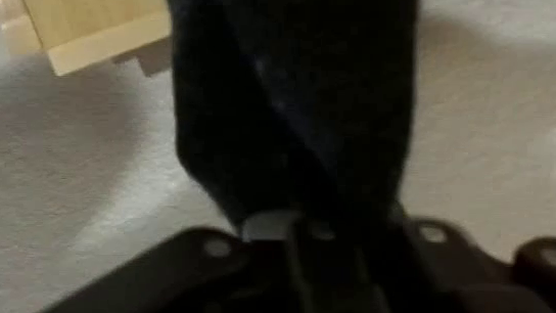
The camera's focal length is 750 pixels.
further back: the point at [437, 109] or the black sock located at [297, 9]: point at [437, 109]
range to the point at [509, 5] (centimetres): 57.2
the point at [509, 5] ↔ the black sock located at [297, 9] distance (centimetres): 49.5
the point at [247, 243] depth value (centimetres): 12.9
the point at [16, 160] rearward offset from the point at [508, 309] (centimetres): 43.7
camera depth of the point at [81, 194] (centimetres): 50.3
